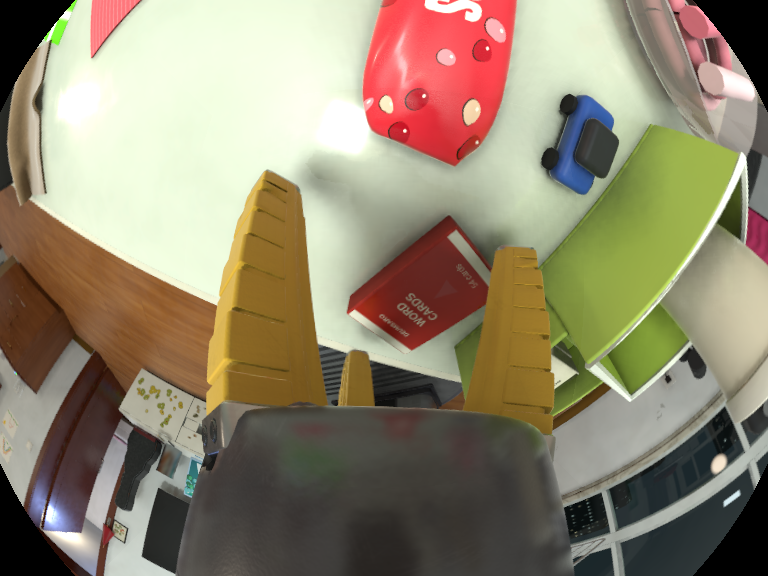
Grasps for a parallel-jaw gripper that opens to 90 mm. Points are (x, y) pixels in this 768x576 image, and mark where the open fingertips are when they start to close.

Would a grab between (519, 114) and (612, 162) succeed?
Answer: No

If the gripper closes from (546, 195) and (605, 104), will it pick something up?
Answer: Yes

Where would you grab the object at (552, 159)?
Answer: [[536, 183], [603, 101]]

